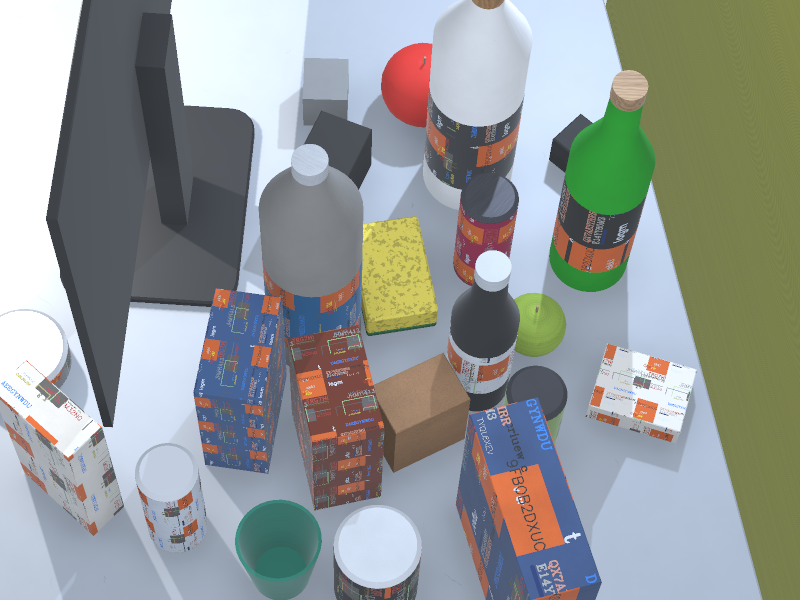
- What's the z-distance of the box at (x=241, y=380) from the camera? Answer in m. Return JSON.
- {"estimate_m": 1.61}
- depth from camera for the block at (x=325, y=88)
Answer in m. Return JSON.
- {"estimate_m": 1.88}
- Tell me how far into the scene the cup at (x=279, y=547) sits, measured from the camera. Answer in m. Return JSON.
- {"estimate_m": 1.71}
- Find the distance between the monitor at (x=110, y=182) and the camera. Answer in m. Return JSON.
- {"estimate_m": 1.53}
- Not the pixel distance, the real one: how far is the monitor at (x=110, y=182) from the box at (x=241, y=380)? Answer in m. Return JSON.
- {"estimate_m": 0.21}
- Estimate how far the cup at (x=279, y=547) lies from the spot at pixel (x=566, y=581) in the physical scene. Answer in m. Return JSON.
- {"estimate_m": 0.32}
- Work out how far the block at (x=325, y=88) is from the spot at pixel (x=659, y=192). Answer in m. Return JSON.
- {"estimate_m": 0.89}
